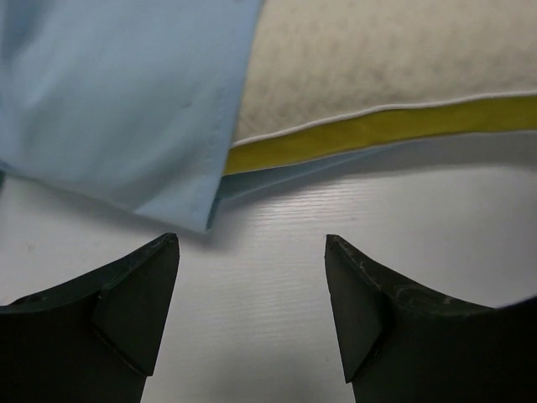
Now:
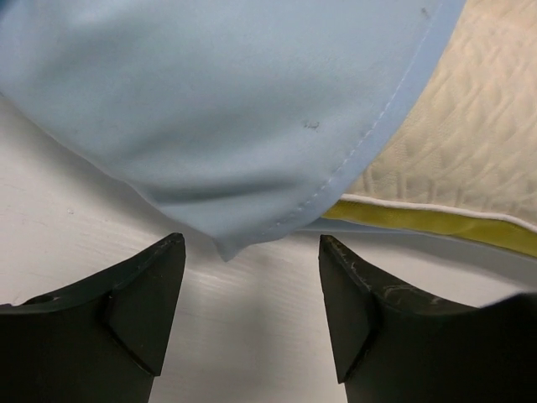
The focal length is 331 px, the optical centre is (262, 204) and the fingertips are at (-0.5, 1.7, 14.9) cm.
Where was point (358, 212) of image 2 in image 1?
[269, 152]
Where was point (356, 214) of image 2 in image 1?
[270, 155]
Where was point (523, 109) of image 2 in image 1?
[339, 26]
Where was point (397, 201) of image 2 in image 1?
[283, 129]
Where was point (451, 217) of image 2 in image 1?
[338, 125]
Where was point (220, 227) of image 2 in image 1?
[173, 212]
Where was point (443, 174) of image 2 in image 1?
[299, 95]
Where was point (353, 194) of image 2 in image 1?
[246, 138]
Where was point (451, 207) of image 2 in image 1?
[331, 117]
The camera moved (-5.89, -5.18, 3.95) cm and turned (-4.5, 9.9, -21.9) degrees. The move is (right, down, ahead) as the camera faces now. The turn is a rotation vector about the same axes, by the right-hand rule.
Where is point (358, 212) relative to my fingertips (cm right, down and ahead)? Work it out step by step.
Same point in image 1: (269, 152)
Lens distortion: small
Corrected for the turn = (269, 152) rotated by (4.5, -9.9, 21.9) degrees = (237, 121)
Disparity in x = 237 - 358 = -121 px
Pixels from centre = 237 - 262 = -25 px
Depth = (focal length * move right - pixels from centre * move ahead) / disparity = (331 * (-5.89) - (-25) * 3.95) / (-121) = (-1949.59 - (-98.75)) / (-121) = -1850.84 / (-121) = 15.3 cm
Right of the camera = (x - centre x) * depth / focal length = (358 - 262) * 15.3 / 331 = 4.4 cm
Down from the camera = (y - centre y) * depth / focal length = (212 - 204) * 15.3 / 331 = 0.4 cm
Offset = (right, down, depth) - fingertips = (4.4, 0.4, 15.3) - (-0.5, 1.7, 14.9) = (4.9, -1.3, 0.4) cm
If I closed now, would that point be between the fingertips? no
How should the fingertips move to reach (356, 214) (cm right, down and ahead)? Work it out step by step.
Same point in image 1: (270, 155)
Lens distortion: small
Corrected for the turn = (270, 155) rotated by (4.5, -9.9, 21.9) degrees = (237, 124)
Disparity in x = 237 - 356 = -119 px
Pixels from centre = 237 - 262 = -25 px
Depth = (focal length * move right - pixels from centre * move ahead) / disparity = (331 * (-5.89) - (-25) * 3.95) / (-119) = (-1949.59 - (-98.75)) / (-119) = -1850.84 / (-119) = 15.6 cm
Right of the camera = (x - centre x) * depth / focal length = (356 - 262) * 15.6 / 331 = 4.4 cm
Down from the camera = (y - centre y) * depth / focal length = (214 - 204) * 15.6 / 331 = 0.5 cm
Offset = (right, down, depth) - fingertips = (4.4, 0.5, 15.6) - (-0.5, 1.7, 14.9) = (4.9, -1.2, 0.7) cm
If I closed now, would that point be between the fingertips? maybe
